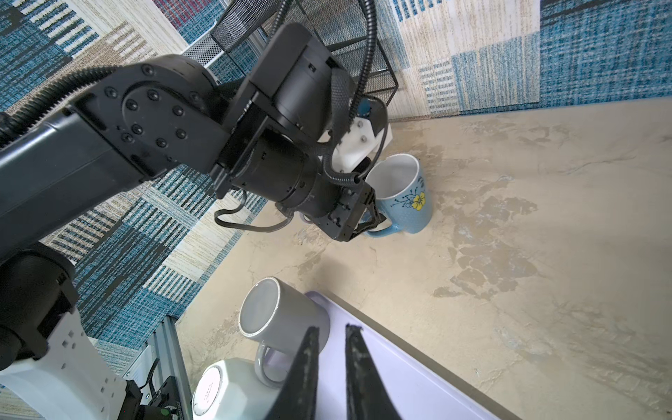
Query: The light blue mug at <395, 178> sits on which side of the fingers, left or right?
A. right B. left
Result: A
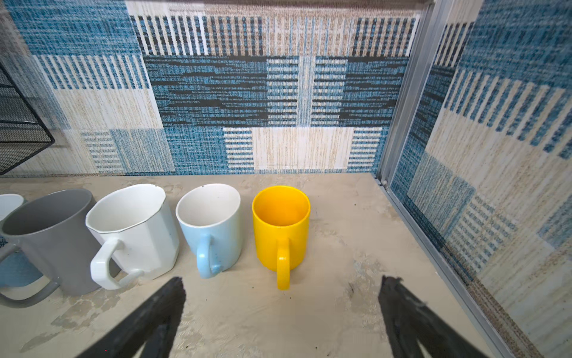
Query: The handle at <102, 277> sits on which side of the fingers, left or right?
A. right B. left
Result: B
